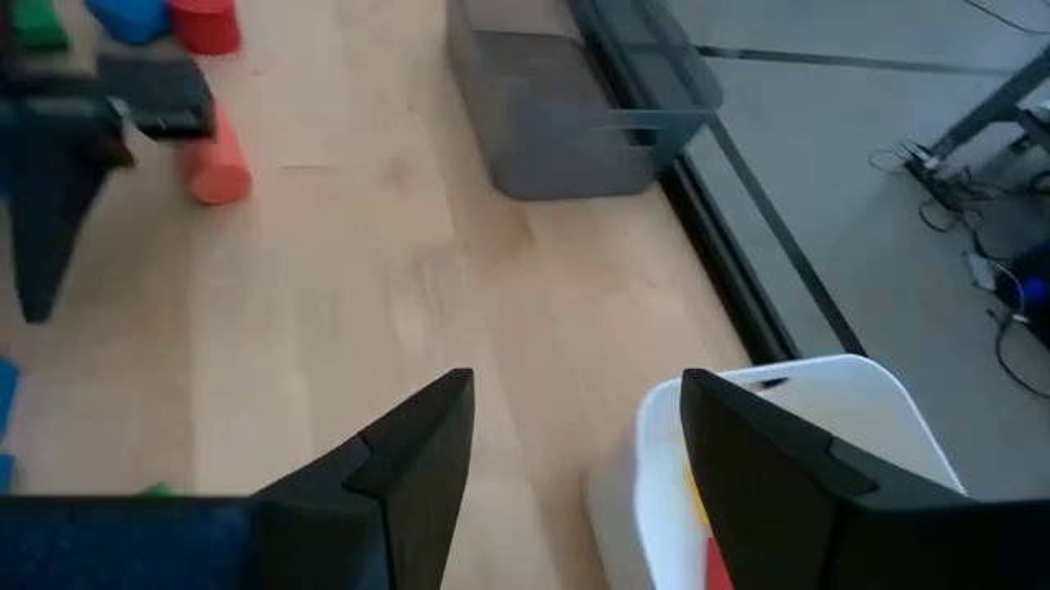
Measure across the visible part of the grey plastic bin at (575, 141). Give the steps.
Actual size ≈ 16.6 cm
Edges: (465, 99), (721, 99)
Apparent size = 721 - 465 = 256 px
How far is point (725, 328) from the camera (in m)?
0.336
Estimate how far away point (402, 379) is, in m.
0.266
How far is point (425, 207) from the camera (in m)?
0.326
